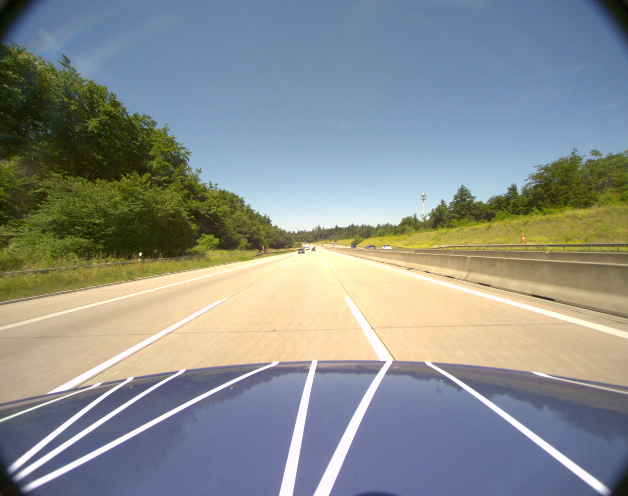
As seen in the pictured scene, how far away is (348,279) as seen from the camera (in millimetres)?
11289

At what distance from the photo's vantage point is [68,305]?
23.8 feet

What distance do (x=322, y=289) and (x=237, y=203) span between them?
7107cm

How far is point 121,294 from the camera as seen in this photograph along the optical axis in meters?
8.93

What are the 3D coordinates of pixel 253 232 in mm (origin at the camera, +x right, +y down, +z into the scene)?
(-14240, -4080, 51124)

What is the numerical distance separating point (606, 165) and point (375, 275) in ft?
251

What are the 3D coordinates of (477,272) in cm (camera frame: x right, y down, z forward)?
(618, 84, 841)

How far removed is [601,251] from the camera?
1923 cm

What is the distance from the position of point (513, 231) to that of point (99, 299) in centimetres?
5065

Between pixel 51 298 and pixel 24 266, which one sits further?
pixel 24 266

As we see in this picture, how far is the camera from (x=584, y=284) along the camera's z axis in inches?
197

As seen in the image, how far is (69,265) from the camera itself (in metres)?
11.8

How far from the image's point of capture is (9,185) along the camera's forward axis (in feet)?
52.1

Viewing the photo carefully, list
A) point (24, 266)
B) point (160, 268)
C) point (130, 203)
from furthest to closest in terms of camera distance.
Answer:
1. point (130, 203)
2. point (160, 268)
3. point (24, 266)

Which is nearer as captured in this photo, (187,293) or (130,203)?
(187,293)

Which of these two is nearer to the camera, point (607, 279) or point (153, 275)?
point (607, 279)

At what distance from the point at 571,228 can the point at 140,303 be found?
44321mm

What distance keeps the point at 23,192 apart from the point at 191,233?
38.9 ft

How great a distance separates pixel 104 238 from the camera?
15393 millimetres

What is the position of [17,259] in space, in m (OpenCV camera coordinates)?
(-15.39, 0.44, 11.40)

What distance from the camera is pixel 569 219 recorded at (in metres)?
30.4

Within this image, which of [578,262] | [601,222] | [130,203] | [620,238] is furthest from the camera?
[601,222]

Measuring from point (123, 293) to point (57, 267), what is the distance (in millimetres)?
5531
